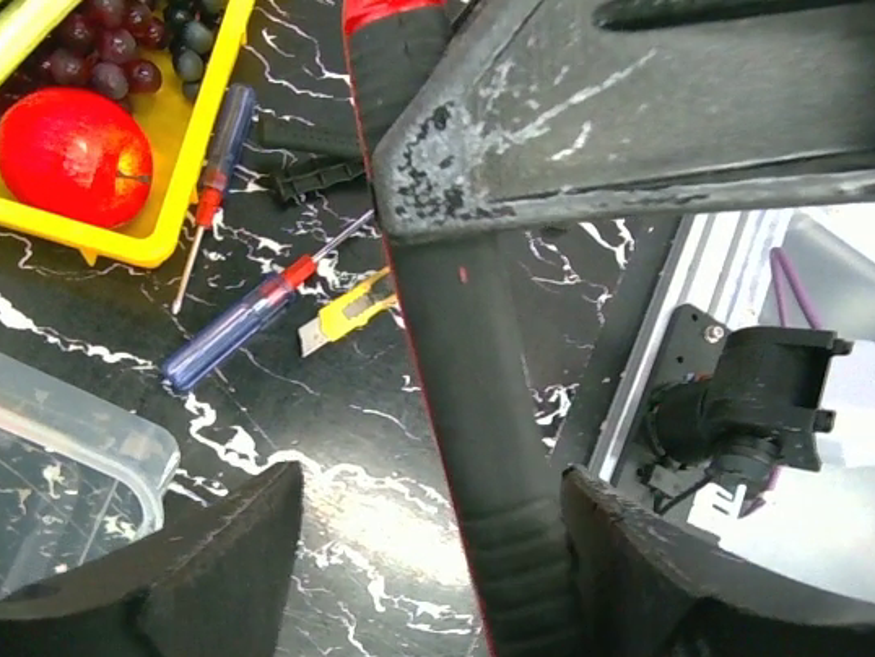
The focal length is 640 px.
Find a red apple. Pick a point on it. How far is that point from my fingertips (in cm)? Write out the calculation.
Where the fingertips would meet: at (428, 478), depth ≈ 14.9 cm
Red apple: at (74, 155), depth ≈ 33.6 cm
Ahead = object depth - fingertip depth = 33.6 - 14.9 = 18.7 cm
Right of the fingertips ≈ -19.2 cm
Down from the fingertips ≈ -14.8 cm
Straight-line distance = √(ahead² + right² + down²) = √(18.7² + (-19.2)² + (-14.8)²) = 30.6 cm
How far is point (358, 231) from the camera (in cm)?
45.3
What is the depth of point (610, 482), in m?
0.48
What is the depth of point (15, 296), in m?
0.38
